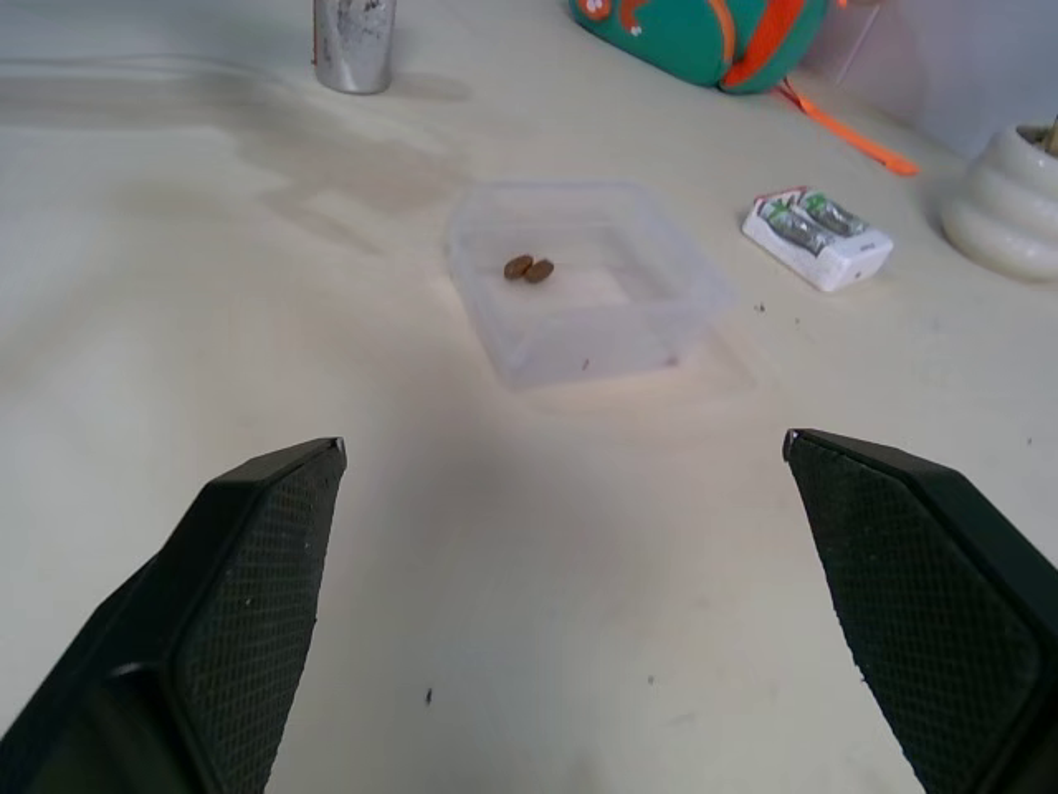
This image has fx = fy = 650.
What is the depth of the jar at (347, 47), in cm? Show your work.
Actual size ≈ 5.1 cm
Endpoints: (313, 47), (392, 47)
Apparent size = 392 - 313 = 79 px
Distance = focal length * actual size / apparent size = 650 * 5.1 / 79 = 42.0 cm
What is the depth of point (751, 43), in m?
0.553
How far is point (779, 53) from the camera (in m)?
0.559
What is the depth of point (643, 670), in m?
0.197
